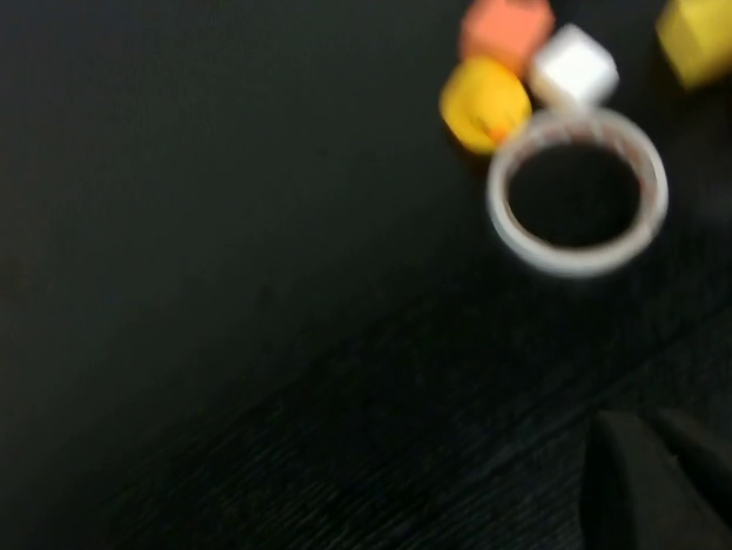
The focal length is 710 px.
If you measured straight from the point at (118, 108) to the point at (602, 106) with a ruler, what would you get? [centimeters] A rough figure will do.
30 cm
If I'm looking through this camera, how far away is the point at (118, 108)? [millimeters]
467 mm
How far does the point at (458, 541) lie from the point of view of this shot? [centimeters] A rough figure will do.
36 cm
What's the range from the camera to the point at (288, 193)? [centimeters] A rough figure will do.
43 cm
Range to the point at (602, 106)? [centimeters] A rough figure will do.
42 cm
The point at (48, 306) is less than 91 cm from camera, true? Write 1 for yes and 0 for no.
1
